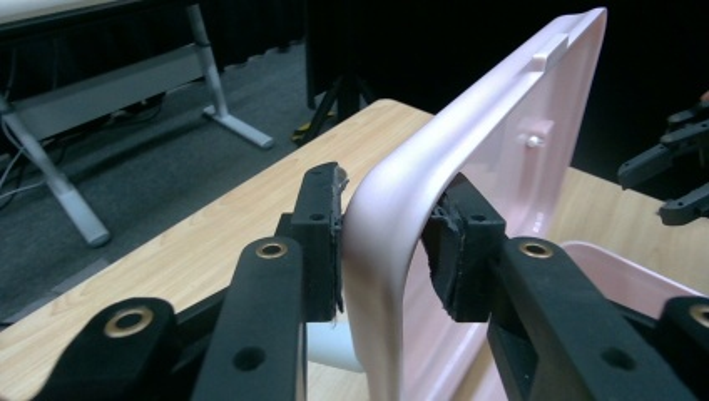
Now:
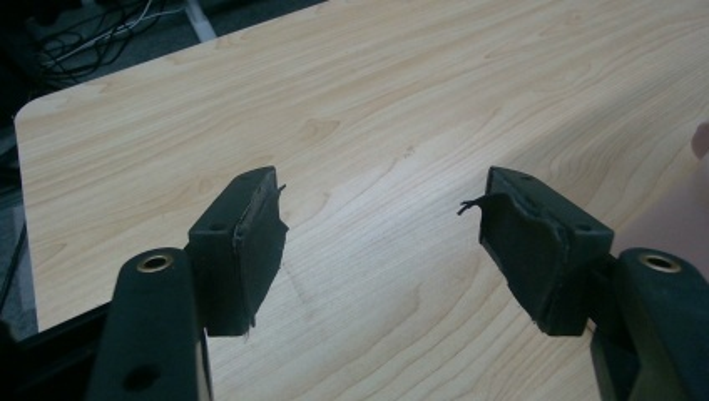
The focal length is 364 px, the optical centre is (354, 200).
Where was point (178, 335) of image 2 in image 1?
on the gripper
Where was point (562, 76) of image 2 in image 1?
hidden
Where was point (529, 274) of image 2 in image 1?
on the gripper
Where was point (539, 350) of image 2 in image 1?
out of view
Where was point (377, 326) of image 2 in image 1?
out of view
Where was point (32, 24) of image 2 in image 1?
out of view
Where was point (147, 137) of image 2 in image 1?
out of view
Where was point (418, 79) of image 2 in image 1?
hidden
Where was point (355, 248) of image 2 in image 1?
out of view
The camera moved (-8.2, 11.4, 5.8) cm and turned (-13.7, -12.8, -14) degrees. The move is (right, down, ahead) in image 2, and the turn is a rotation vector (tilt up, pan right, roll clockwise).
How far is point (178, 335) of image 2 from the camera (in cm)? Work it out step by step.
Same point in image 1: it moves with the camera, so can't triangulate
Depth ~ 5.5 cm
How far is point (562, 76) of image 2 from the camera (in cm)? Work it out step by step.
Same point in image 1: hidden, so can't triangulate
Depth ~ 35.0 cm
